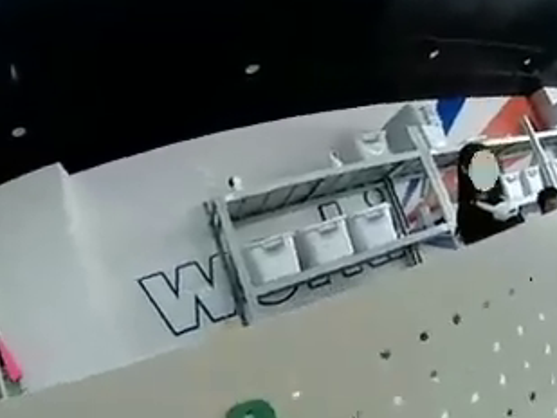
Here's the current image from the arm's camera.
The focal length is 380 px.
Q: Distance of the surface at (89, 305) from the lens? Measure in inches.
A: ~89.8in
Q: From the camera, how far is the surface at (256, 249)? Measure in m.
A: ~2.144m
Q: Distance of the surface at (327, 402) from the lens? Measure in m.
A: ~0.171m
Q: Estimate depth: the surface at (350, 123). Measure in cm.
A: ~328.5cm
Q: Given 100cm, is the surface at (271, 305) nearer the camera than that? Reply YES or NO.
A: NO
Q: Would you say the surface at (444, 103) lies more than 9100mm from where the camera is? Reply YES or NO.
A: NO
